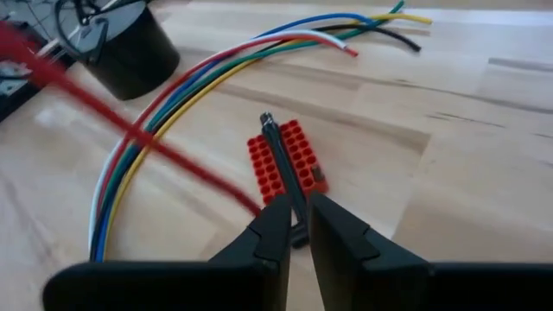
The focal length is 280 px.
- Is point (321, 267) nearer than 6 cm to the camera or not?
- no
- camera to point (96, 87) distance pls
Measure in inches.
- Maybe 16.1 in.
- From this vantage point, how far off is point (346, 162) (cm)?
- I'd say 20.7 cm.
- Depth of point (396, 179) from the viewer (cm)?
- I'd say 18.8 cm.
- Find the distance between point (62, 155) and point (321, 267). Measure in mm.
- 359 mm or so.
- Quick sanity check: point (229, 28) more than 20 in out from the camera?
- no
